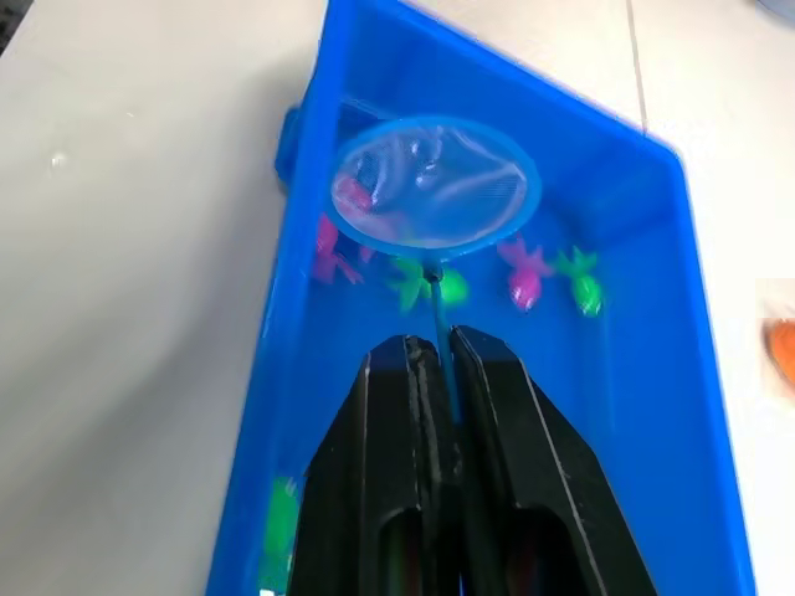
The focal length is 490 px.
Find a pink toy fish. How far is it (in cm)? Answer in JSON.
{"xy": [528, 266], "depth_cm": 24.6}
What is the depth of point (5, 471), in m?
0.142
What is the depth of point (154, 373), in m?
0.168
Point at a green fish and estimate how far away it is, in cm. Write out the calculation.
Location: (589, 297)
Edge pixels: (572, 256), (601, 305)
Size in the image = √((601 - 572)² + (305 - 256)²) = 57 px
Actual size ≈ 3.0 cm
Depth = focal length · actual size / size in the image = 490 · 3.0 / 57 = 25.8 cm
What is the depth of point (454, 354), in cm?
8.6
